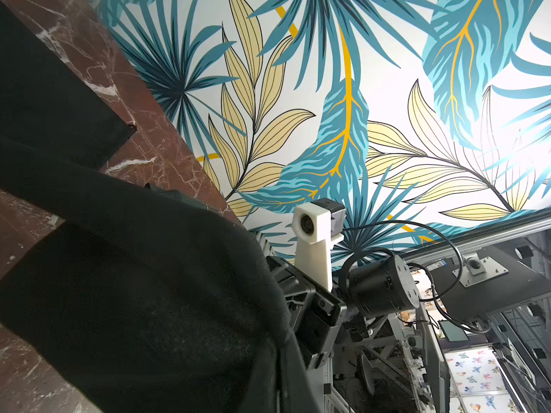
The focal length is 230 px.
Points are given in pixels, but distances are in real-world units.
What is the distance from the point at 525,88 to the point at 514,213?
1.064ft

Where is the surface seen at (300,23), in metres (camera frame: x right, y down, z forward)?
(0.057, -0.385, 0.518)

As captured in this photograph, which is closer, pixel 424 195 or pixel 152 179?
pixel 152 179

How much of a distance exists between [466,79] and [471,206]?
12.95 inches

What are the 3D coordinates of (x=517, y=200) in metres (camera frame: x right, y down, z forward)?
(0.657, -0.016, 0.624)

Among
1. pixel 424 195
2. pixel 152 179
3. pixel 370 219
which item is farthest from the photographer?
pixel 370 219

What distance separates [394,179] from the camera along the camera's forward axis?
0.651m

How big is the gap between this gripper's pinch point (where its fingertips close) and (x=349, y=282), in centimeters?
20.7

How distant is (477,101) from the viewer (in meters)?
0.525

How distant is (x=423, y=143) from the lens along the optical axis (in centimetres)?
59.2

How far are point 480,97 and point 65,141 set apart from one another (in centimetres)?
82.4

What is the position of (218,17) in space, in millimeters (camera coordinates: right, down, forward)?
(-133, -413, 538)

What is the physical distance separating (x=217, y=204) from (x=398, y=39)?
1.880 ft

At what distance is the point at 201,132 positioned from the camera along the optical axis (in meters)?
0.683

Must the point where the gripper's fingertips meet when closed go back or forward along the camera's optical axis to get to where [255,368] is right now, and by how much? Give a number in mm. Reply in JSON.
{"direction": "back", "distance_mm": 23}

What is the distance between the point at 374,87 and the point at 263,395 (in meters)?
0.627

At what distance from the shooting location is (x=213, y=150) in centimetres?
70.6

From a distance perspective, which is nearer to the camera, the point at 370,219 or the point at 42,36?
the point at 42,36

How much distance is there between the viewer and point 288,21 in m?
0.520

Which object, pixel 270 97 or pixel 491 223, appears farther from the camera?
pixel 491 223

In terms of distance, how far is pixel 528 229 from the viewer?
631mm

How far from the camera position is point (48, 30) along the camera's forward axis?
1.367ft

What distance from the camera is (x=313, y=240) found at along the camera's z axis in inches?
8.64

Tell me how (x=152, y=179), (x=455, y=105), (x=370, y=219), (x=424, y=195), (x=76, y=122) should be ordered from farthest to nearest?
(x=370, y=219), (x=424, y=195), (x=455, y=105), (x=152, y=179), (x=76, y=122)

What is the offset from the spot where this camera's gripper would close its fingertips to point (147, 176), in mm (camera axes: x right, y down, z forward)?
(-273, -110, 398)

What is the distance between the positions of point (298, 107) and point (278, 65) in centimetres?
10.3

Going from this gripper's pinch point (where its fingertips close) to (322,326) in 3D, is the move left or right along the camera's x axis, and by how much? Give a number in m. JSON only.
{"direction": "right", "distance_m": 0.044}
